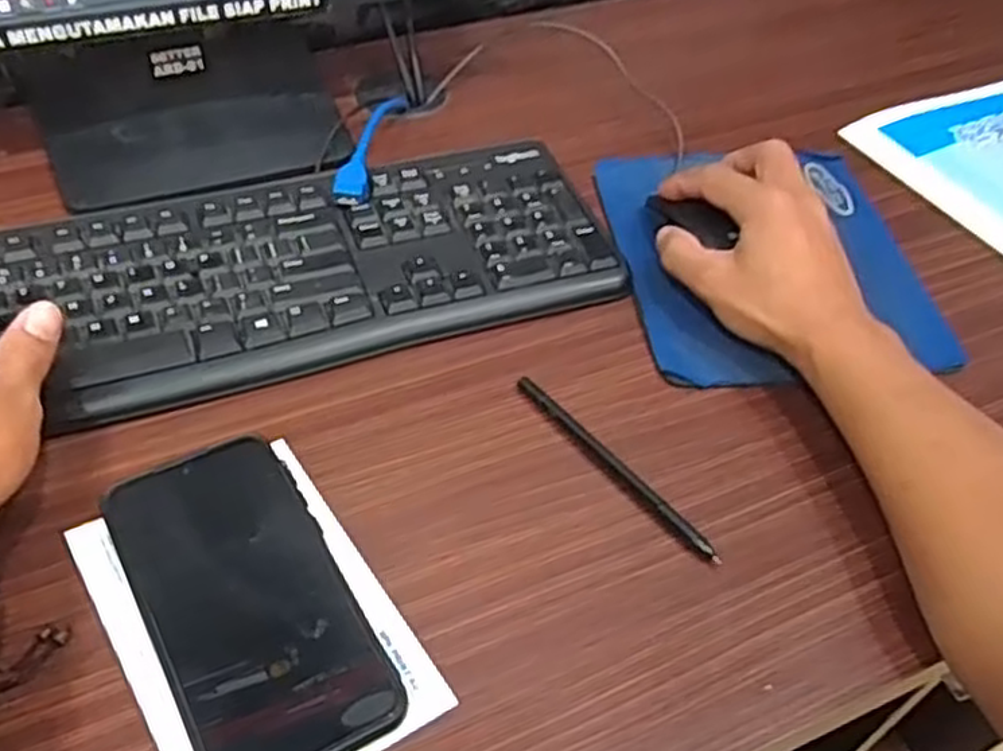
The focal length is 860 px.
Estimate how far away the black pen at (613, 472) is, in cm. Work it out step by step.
Opposite edges: (518, 378), (717, 563)
Physical size across the line of sight ≈ 13.4 cm
Apparent size = √((717 - 518)² + (563 - 378)²) = 272 px
Depth = focal length · physical size / apparent size = 860 · 13.4 / 272 = 42.4 cm
